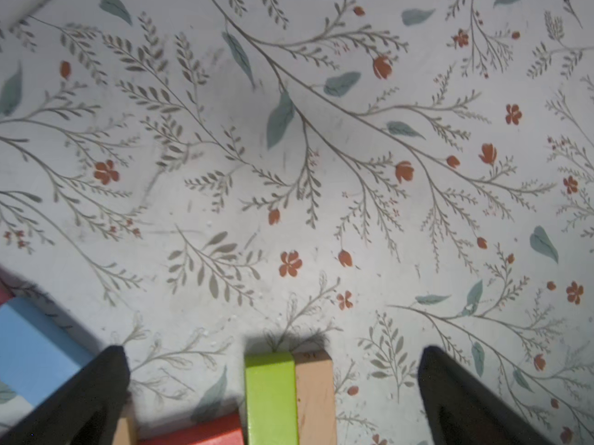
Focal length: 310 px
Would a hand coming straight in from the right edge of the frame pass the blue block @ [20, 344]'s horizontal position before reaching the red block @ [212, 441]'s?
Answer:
no
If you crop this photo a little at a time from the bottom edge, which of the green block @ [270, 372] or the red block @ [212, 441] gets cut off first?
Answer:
the red block
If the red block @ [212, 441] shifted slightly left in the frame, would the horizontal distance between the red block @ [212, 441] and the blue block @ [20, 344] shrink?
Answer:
yes
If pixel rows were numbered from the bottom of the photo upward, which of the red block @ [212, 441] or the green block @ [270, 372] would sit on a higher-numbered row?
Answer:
the green block
